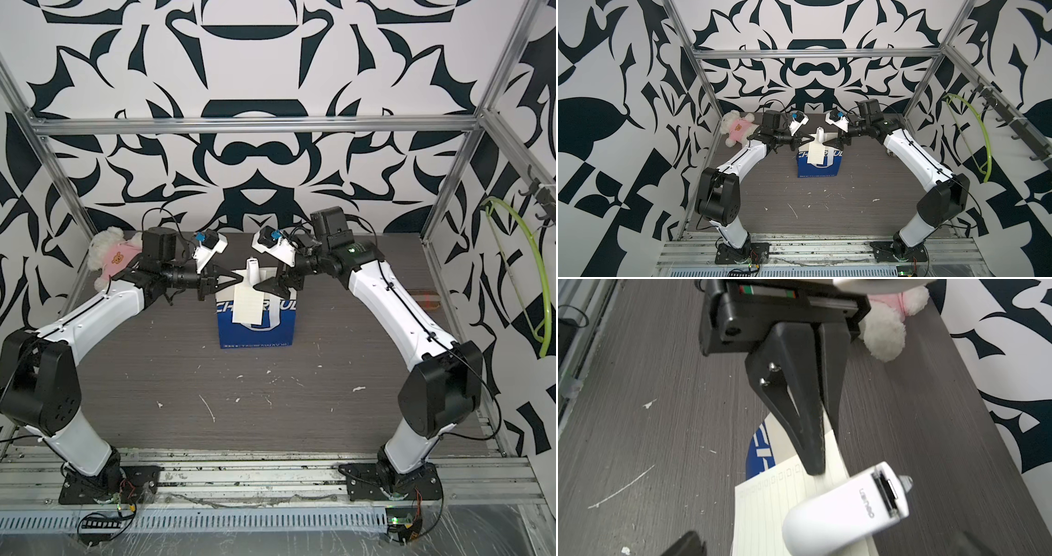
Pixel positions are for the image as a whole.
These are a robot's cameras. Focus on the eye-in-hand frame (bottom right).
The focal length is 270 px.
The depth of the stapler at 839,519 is 107 mm.
